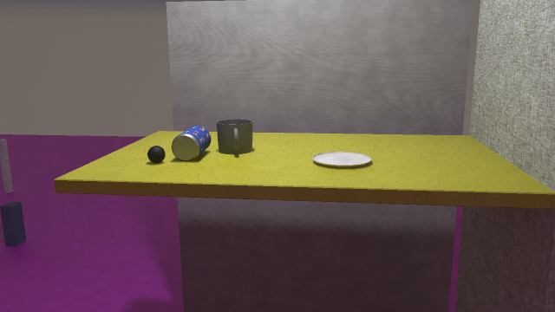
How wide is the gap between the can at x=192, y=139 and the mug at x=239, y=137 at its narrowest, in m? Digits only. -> 0.016
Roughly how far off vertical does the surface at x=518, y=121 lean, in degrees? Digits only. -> 0
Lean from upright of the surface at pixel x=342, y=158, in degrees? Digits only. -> 88
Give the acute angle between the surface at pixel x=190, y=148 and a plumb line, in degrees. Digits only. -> 0
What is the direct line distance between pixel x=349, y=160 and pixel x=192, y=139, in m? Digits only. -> 0.363
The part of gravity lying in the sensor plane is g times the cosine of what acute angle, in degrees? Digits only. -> 13
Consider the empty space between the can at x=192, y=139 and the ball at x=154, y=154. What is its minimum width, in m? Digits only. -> 0.016
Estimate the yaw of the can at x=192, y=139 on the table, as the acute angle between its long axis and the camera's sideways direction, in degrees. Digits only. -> 84
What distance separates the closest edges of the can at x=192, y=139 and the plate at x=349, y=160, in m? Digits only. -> 0.258
